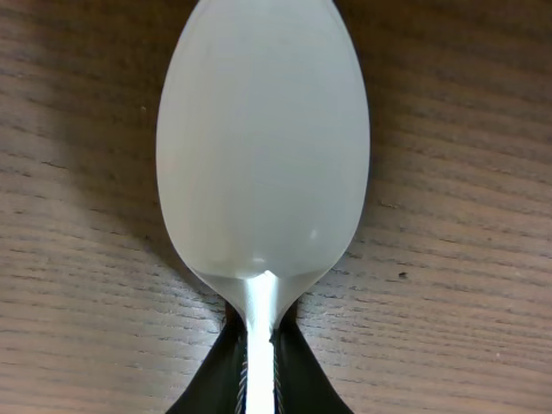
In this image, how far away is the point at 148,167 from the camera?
6.8cm

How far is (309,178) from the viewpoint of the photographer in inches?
2.55

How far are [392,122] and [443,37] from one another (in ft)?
0.048

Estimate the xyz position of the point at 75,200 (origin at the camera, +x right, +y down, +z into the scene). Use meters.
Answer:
(-0.039, -0.001, 0.071)

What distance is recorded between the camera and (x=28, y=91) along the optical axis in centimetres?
5.9

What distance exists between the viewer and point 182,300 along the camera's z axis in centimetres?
8.8

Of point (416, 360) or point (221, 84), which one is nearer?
point (221, 84)

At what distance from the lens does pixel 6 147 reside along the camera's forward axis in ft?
0.209

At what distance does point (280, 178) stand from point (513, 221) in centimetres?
5.2

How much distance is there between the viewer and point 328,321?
0.312ft

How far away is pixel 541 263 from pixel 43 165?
0.107m

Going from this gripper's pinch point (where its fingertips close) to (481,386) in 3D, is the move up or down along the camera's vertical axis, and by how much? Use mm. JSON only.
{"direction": "down", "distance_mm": 21}

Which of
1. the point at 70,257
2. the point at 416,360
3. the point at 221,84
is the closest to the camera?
the point at 221,84

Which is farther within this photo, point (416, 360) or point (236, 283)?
point (416, 360)

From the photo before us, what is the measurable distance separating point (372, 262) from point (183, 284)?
0.043 meters

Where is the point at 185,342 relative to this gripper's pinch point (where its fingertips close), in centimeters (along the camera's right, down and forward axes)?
(-1.7, 0.1, 0.2)

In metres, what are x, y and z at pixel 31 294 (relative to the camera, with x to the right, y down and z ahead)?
(-0.058, 0.021, 0.084)

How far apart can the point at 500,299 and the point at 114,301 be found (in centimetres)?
9.4

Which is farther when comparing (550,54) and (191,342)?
(191,342)

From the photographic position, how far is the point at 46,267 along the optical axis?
0.261 ft

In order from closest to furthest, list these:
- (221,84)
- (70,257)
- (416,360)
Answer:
1. (221,84)
2. (70,257)
3. (416,360)

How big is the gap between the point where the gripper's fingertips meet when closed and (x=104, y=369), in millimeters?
44

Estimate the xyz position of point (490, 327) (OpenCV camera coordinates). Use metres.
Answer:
(0.056, 0.031, 0.100)

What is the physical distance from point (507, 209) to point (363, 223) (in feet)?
0.097

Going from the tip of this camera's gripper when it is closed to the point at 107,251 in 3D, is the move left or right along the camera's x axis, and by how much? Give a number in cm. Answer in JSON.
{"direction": "left", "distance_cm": 3.0}

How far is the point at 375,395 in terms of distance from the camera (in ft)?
0.380

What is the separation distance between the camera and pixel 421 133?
0.068 meters
